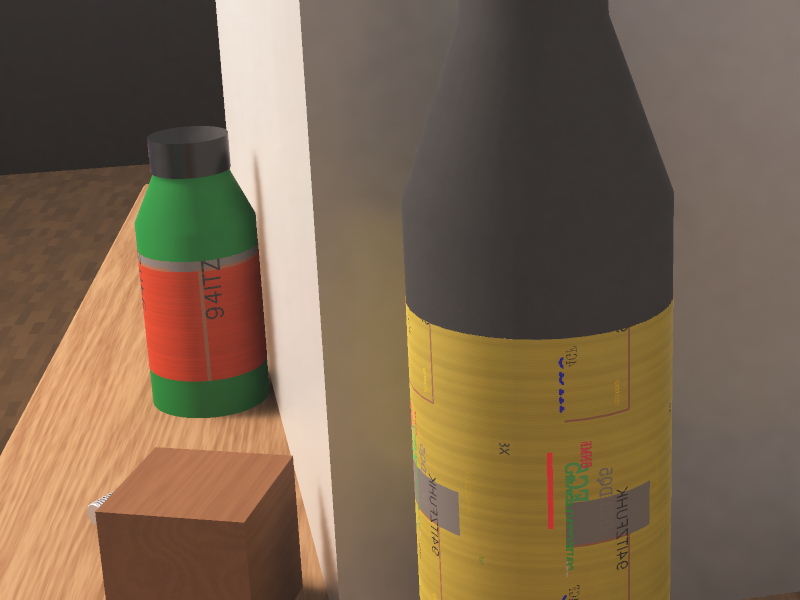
* **real distance the bottle at x=200, y=278 to the cube at x=202, y=528:** 17 centimeters.
* **the bottle at x=200, y=278 observed depth:** 57 centimeters.
* **farther from camera (the cube at x=202, y=528 vs the point at x=549, y=461):** The cube at x=202, y=528.
* **estimated depth of the point at x=78, y=581:** 47 centimeters.
* **depth of the point at x=331, y=356:** 40 centimeters.
